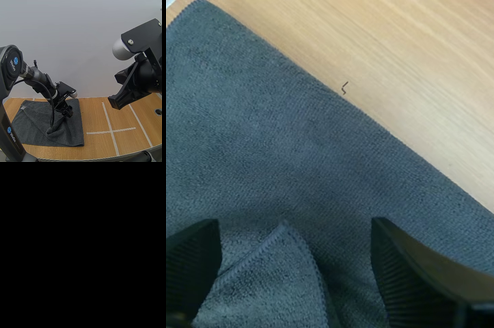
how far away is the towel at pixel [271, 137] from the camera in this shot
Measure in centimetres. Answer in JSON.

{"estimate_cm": 17.0}

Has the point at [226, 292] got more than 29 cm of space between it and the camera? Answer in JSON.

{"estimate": false}

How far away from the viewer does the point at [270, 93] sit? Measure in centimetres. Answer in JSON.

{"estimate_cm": 16.8}

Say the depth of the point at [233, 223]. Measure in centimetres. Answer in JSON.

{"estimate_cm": 15.8}

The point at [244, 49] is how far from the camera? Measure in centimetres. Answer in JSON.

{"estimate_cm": 16.7}

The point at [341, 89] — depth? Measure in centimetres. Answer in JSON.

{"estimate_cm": 18.0}

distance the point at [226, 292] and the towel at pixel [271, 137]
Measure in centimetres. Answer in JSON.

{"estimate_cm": 9.5}

